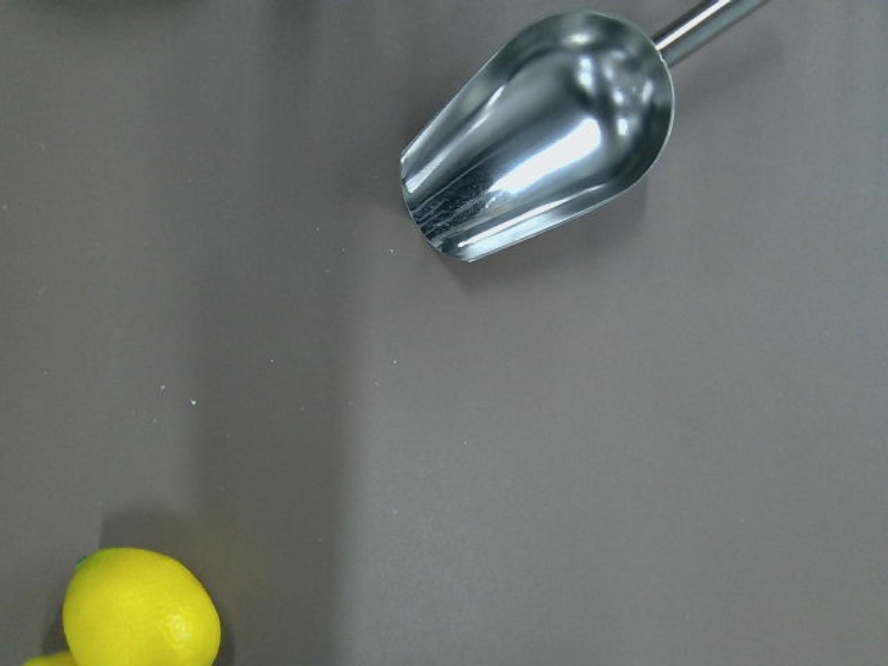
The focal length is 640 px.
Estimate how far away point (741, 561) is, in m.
0.376
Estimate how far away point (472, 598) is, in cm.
37.8
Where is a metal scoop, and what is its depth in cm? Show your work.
Location: (562, 121)
Opposite edges: (515, 39), (647, 171)
Size in the image = sqrt((647 - 515)^2 + (171 - 39)^2) = 187 px
Actual size: about 9.6 cm
Distance from the camera = focal length * actual size / size in the image = 640 * 9.6 / 187 = 32.9 cm
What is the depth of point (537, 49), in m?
0.331
